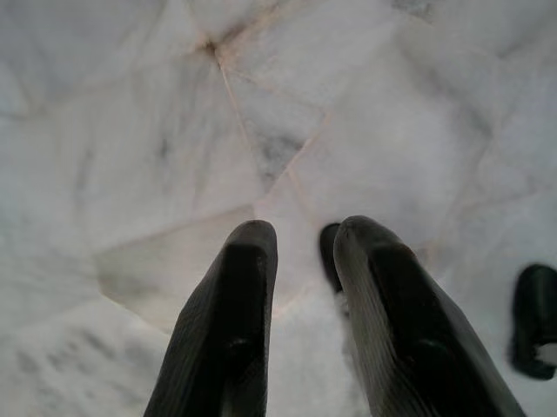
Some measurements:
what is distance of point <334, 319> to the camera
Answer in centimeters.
Approx. 66.1 cm.

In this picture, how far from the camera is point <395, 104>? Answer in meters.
Approx. 0.649 m.

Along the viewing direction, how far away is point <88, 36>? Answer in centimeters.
Approx. 78.5 cm.

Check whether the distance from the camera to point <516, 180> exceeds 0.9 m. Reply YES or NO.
NO.

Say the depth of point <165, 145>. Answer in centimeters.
Approx. 69.0 cm.

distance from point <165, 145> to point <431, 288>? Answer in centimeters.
Approx. 68.8 cm.

